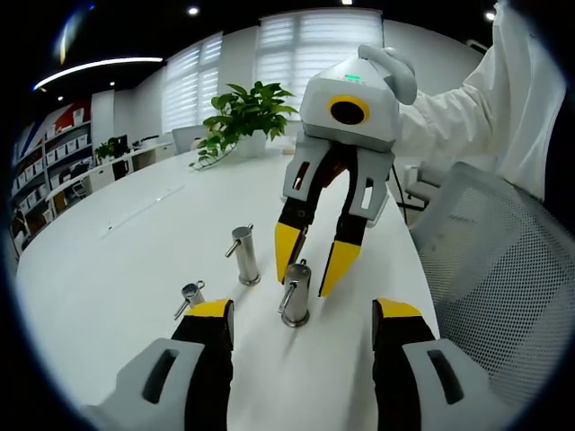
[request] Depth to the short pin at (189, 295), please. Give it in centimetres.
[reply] About 10.6 centimetres
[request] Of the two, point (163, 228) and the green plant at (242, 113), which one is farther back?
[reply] The green plant at (242, 113)
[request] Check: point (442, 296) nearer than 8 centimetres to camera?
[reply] Nope
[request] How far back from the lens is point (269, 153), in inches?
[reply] About 35.1 inches
